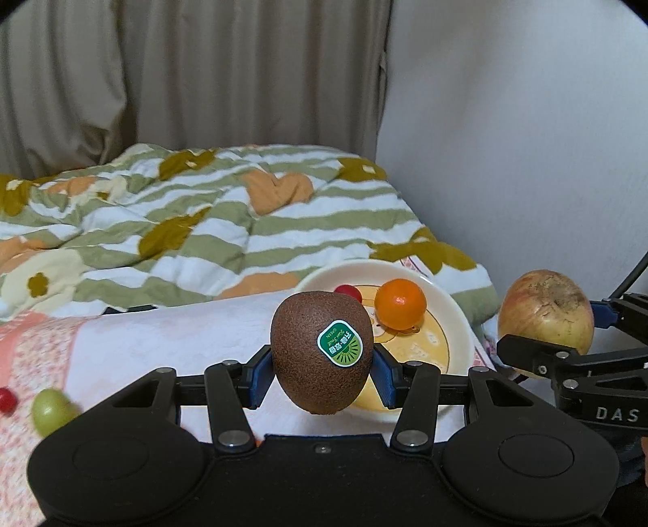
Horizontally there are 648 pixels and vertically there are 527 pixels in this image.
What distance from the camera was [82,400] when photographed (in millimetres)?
218

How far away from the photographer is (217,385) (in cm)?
9.1

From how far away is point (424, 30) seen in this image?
767 millimetres

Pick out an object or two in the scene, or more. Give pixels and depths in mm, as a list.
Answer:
- russet apple (545, 318): 135 mm
- brown kiwi (322, 353): 126 mm
- round cream plate (454, 320): 327 mm

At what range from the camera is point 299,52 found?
1.003 meters

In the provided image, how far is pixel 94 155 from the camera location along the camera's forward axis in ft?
3.114

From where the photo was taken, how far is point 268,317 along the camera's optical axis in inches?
13.01

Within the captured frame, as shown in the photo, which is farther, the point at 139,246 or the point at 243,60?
the point at 243,60

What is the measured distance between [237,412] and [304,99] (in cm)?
140.7

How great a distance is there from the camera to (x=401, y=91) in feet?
3.313

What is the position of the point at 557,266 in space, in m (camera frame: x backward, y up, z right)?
(-0.577, 0.041, 0.565)

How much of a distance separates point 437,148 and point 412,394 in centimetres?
103.1

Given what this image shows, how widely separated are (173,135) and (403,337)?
4.328 ft

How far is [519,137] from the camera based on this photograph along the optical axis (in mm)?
598

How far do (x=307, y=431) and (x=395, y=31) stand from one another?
137.3 cm

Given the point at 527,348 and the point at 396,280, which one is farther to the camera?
the point at 396,280

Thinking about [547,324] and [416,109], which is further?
[416,109]

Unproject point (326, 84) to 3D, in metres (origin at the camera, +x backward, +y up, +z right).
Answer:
(-1.165, 0.897, 0.004)
